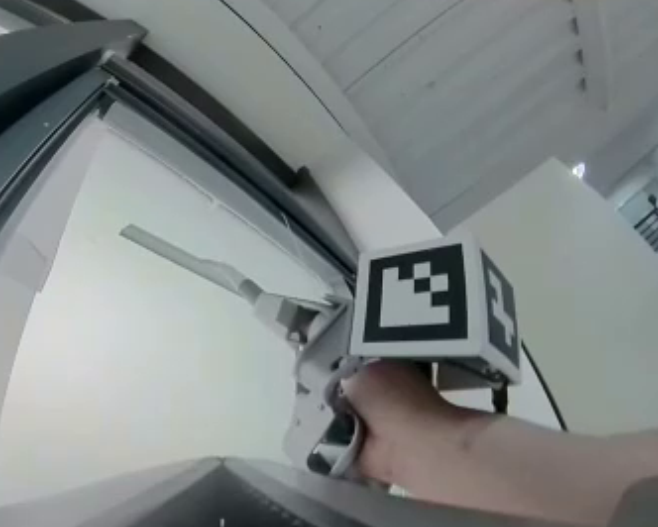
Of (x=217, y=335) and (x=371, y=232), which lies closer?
(x=217, y=335)

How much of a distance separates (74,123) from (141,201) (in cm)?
14.2

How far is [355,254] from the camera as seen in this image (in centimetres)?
102.5

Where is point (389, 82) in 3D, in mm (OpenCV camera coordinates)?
(364, -968, 1609)

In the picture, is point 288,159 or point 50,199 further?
point 288,159

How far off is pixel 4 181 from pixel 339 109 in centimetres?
145.1

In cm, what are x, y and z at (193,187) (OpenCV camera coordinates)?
(-25.3, -15.7, 54.3)

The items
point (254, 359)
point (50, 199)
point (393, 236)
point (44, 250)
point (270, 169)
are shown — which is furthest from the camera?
point (270, 169)

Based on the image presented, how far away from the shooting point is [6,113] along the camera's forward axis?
0.131 m

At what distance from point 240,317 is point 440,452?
33.1 cm

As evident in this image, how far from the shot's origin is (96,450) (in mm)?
136

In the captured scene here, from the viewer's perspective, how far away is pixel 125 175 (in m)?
0.373

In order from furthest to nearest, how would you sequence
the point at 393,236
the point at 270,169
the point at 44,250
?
the point at 270,169, the point at 393,236, the point at 44,250

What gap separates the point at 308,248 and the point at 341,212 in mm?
489

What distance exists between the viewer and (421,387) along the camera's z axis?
161 mm

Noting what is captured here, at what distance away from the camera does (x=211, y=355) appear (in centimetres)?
30.7

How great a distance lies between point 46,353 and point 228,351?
0.218m

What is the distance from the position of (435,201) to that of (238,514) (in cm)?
243.7

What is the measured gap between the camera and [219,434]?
0.805 feet

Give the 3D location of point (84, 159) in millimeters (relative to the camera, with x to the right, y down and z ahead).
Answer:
(-308, -157, 309)

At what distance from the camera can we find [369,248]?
3.450 ft

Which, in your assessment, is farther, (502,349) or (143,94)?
(143,94)

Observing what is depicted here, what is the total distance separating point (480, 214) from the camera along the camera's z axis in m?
0.896
